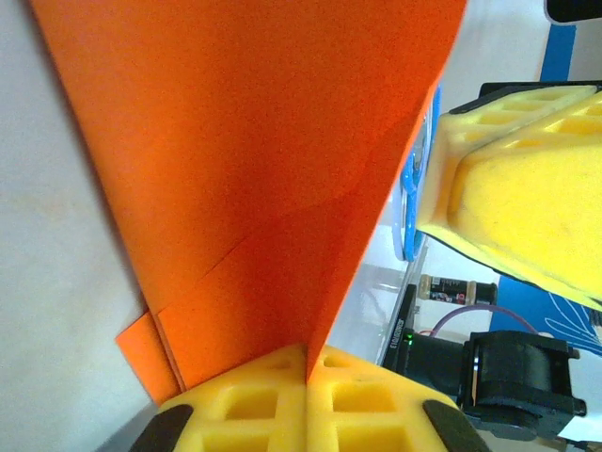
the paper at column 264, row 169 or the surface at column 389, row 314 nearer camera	The paper at column 264, row 169.
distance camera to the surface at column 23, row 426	5 centimetres.
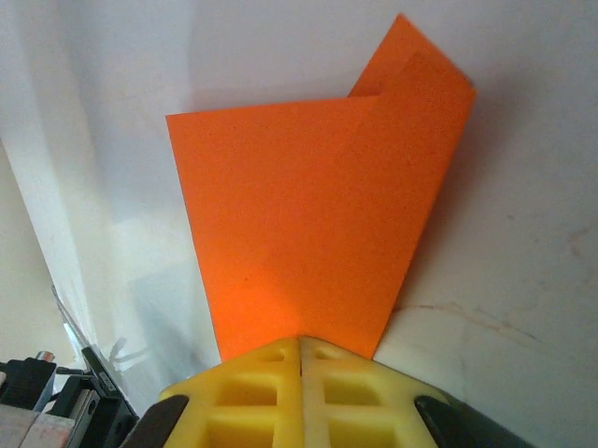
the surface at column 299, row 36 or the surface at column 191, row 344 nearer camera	The surface at column 299, row 36.
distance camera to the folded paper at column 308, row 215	8 centimetres.
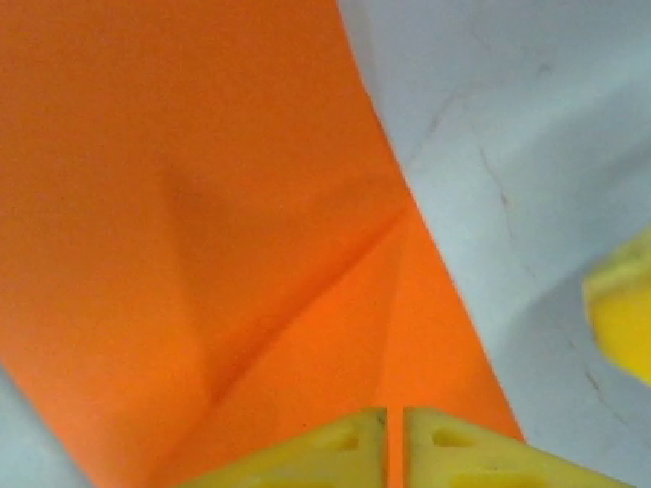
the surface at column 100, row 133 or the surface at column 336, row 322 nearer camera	The surface at column 100, row 133.
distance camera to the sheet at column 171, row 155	13 centimetres.
